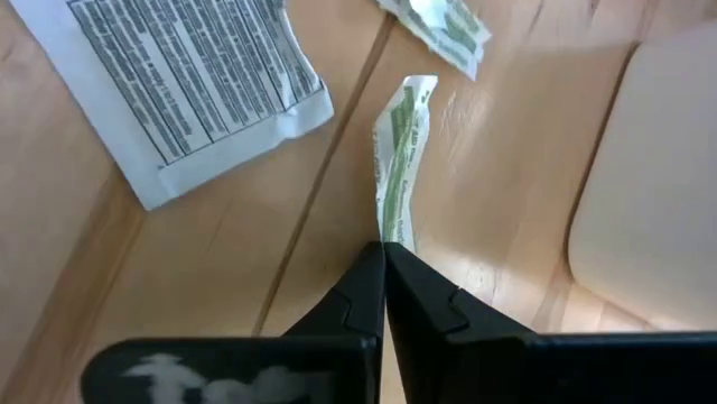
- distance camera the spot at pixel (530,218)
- 14.7 centimetres.
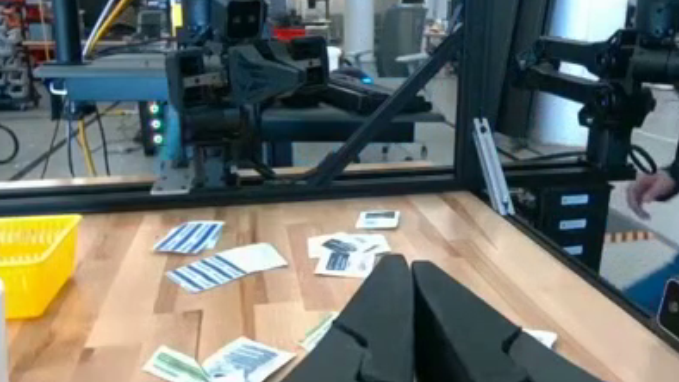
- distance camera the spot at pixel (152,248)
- 53.6 centimetres.
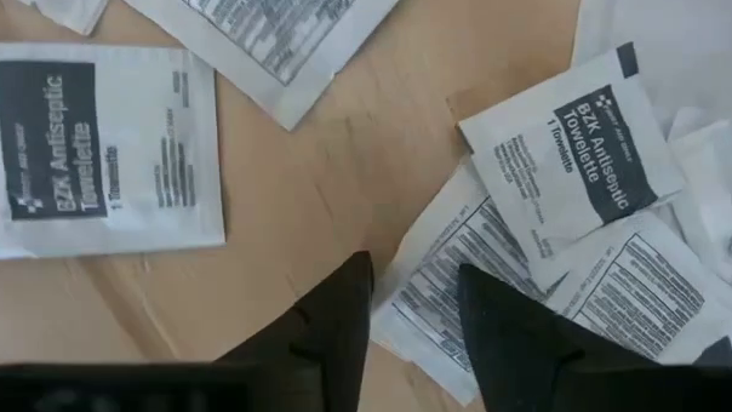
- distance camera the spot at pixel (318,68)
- 7.9 centimetres.
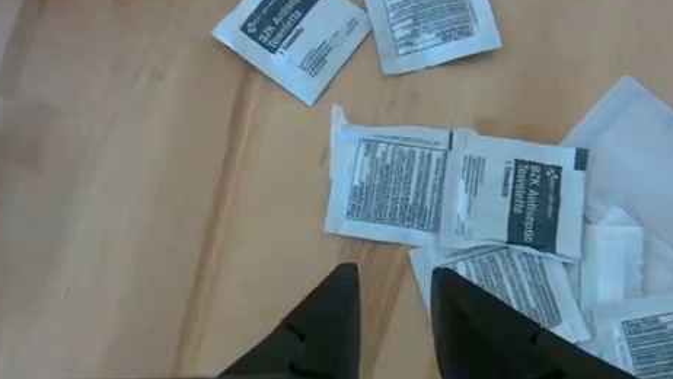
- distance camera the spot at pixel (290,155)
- 20.3 centimetres.
